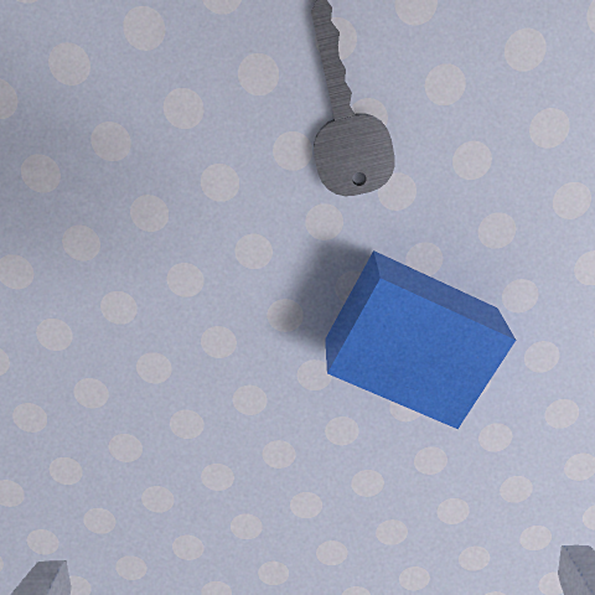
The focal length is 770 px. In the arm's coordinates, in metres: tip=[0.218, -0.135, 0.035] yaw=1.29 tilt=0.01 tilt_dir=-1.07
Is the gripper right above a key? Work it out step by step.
Key: pixel (348, 130)
Spot straight below the gripper: (310, 291)
Error right in the image ≈ 0.013 m
Error up in the image ≈ 0.050 m
Image right, in the arm's axes = (cos(yaw), sin(yaw)) = (cos(1.29), sin(1.29)) = (0.277, 0.961)
Image up, in the arm's axes = (-sin(yaw), cos(yaw)) = (-0.961, 0.277)
Move = error right · image right + error up · image up = 0.013 · (0.277, 0.961) + 0.050 · (-0.961, 0.277) = (-0.044, 0.026) m
Goal = tip + move = (0.218, -0.135) + (-0.044, 0.026) = (0.174, -0.109) m
Length of the move = √((-0.044)² + 0.026²) = 0.051 m
Lined up (within 0.02 m)? 0.051 ≥ 0.02, so no
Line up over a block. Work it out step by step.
Block: pixel (417, 341)
Spot straight below the gripper: (310, 291)
Error right in the image ≈ 0.030 m
Error up in the image ≈ -0.007 m
Image right, in the arm's axes = (cos(yaw), sin(yaw)) = (cos(1.29), sin(1.29)) = (0.277, 0.961)
Image up, in the arm's axes = (-sin(yaw), cos(yaw)) = (-0.961, 0.277)
Move = error right · image right + error up · image up = 0.030 · (0.277, 0.961) + (-0.007) · (-0.961, 0.277) = (0.015, 0.027) m
Goal = tip + move = (0.218, -0.135) + (0.015, 0.027) = (0.233, -0.108) m
Length of the move = √(0.015² + 0.027²) = 0.031 m
Lined up already (within 0.02 m)? 0.031 ≥ 0.02, so no
